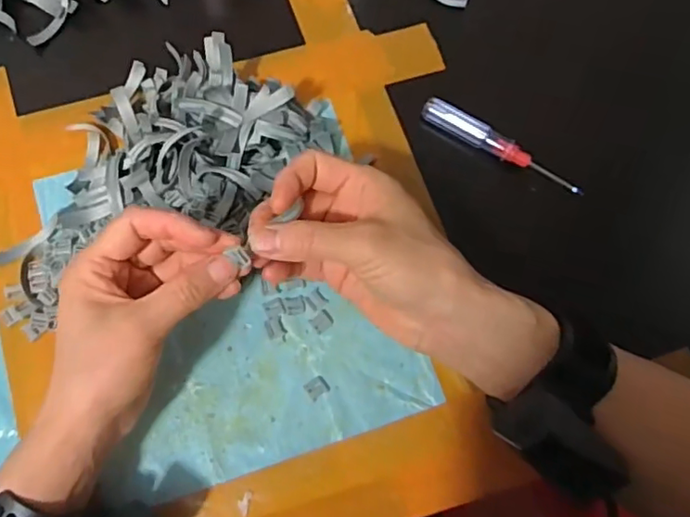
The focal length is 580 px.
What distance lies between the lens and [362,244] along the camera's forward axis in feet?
0.971

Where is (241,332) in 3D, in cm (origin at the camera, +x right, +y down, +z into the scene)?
(-6.8, 4.8, 36.9)

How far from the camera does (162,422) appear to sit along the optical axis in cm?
34.5

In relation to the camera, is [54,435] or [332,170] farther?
[332,170]

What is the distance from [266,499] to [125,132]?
262 millimetres

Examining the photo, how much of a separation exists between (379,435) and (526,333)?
112 millimetres

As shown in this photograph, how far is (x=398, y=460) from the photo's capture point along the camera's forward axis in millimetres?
359

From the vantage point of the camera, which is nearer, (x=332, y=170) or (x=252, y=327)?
(x=332, y=170)

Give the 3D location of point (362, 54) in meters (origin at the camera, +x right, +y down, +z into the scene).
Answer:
(0.011, -0.152, 0.441)

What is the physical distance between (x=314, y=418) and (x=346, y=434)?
2.2cm

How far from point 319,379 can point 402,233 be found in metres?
0.121

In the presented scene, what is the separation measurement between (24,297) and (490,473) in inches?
12.41

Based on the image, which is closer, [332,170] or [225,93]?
[332,170]

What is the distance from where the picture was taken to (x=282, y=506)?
33.8 cm

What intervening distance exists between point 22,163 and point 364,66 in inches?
10.17

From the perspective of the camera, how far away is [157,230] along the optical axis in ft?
0.941

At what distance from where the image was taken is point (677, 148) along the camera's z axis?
0.535m

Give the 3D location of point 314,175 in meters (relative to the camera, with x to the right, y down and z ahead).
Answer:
(-0.018, -0.046, 0.325)

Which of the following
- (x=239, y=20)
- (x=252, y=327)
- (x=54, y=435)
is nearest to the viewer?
(x=54, y=435)

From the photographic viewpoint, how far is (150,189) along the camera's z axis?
0.383 m

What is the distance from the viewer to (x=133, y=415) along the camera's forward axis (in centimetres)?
29.8

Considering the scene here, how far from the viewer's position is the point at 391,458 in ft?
1.176

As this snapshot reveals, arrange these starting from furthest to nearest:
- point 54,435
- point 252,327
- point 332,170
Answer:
point 252,327 → point 332,170 → point 54,435
